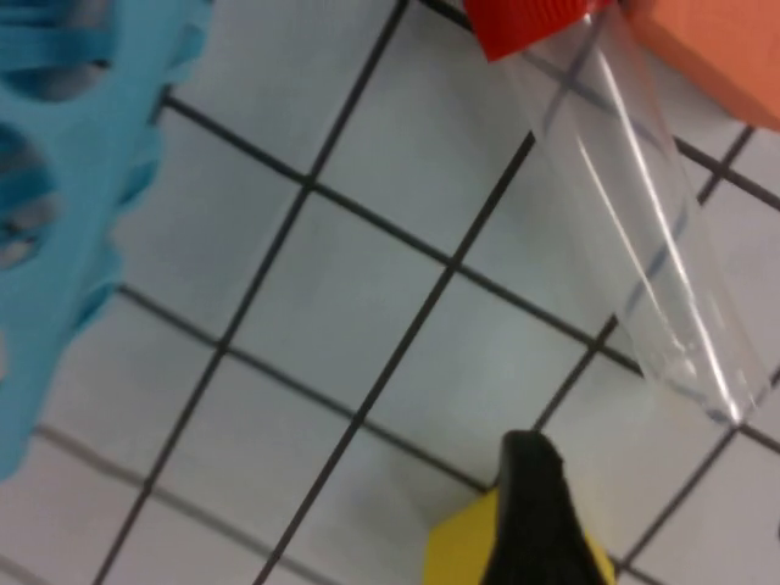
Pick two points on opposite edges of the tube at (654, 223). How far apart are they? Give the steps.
True size ≈ 2.8 cm
Opposite edges: (586, 253), (698, 204)
Size in the image = √((698 - 586)² + (253 - 204)²) = 122 px
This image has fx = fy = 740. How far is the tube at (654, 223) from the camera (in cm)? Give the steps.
Depth = focal length × true size / size in the image = 740 × 2.8 / 122 = 17.0 cm
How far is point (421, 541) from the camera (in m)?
0.21
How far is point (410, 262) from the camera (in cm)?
18.8
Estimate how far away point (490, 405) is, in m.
0.19
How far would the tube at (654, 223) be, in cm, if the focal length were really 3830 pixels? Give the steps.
Depth = focal length × true size / size in the image = 3830 × 2.8 / 122 = 87.9 cm
